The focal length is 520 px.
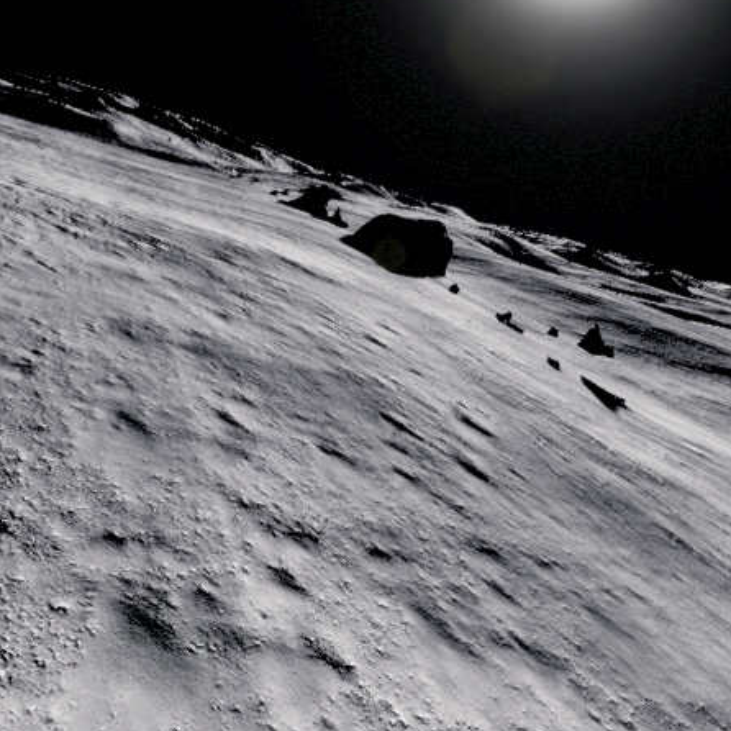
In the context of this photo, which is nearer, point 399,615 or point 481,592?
point 399,615

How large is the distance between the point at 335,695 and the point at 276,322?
42.9 feet

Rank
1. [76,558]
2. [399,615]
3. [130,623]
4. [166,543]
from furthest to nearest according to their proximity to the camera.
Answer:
[399,615] → [166,543] → [76,558] → [130,623]

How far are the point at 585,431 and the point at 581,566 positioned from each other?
10.5 m

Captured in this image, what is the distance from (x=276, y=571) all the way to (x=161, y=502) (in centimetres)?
188

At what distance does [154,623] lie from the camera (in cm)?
563

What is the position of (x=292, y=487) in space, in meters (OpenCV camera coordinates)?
(-1.29, 2.10, 9.12)

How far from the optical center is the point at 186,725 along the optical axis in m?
4.85

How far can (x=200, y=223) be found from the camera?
34.3 meters

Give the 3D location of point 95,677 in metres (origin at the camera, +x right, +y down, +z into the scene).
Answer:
(-2.52, 2.90, 4.88)

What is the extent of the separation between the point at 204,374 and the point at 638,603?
10.3 metres

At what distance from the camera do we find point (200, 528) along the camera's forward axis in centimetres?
718

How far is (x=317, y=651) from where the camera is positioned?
246 inches

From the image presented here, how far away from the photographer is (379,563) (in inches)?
332

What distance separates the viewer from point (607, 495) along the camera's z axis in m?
16.1

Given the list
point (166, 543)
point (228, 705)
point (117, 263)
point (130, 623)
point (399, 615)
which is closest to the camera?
point (228, 705)

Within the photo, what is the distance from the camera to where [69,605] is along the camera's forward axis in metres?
5.42

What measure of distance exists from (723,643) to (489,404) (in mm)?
9175

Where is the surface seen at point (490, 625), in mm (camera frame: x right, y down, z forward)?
(1920, 4018, 8437)

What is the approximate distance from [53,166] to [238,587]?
178ft

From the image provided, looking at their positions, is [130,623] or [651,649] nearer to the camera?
[130,623]

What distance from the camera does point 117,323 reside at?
12.3 meters
